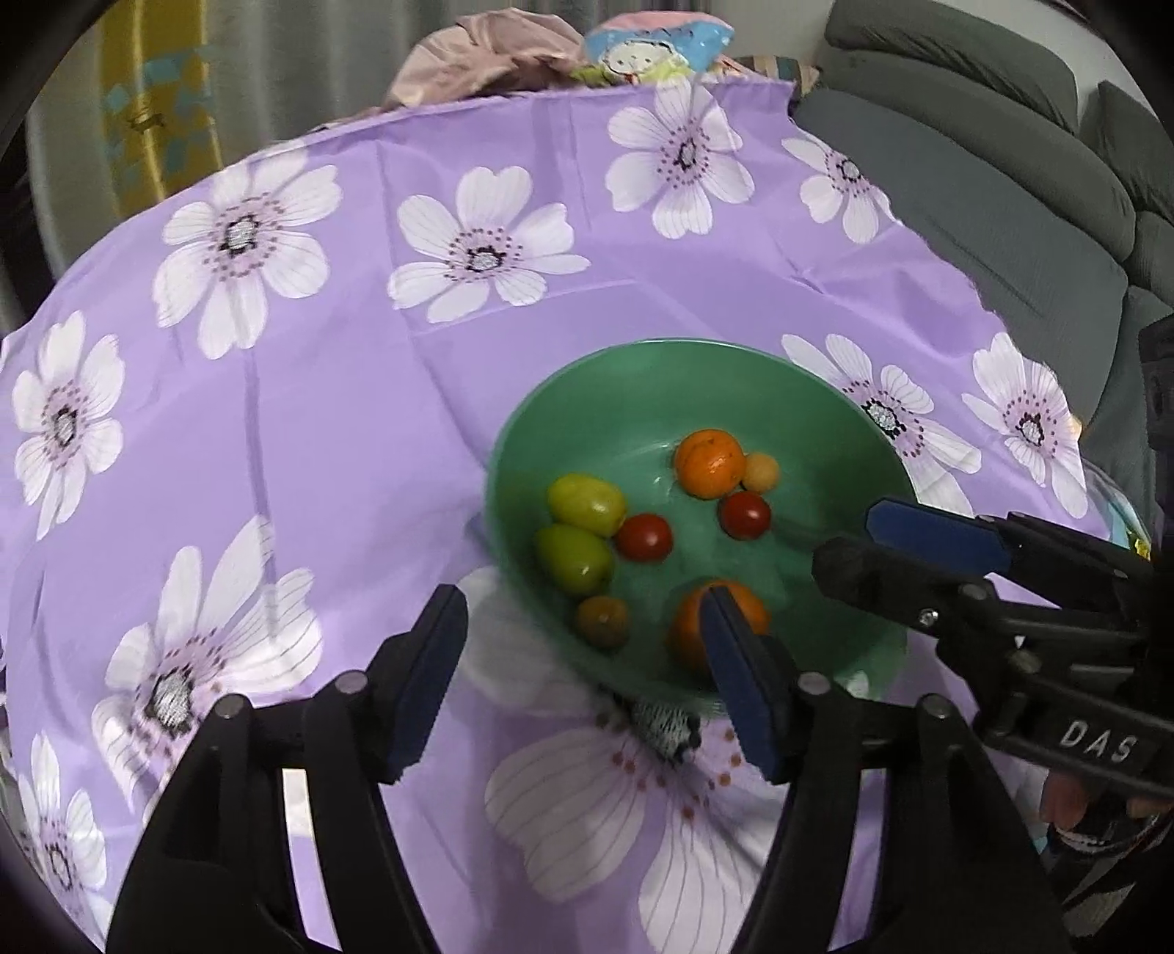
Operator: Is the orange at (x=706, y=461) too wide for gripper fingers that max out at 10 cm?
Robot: No.
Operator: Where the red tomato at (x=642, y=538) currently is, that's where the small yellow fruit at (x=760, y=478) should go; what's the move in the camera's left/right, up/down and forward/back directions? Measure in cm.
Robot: Left 7.8 cm; down 3.1 cm; back 3.1 cm.
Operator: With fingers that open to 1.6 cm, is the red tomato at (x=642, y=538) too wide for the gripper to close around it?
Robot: Yes.
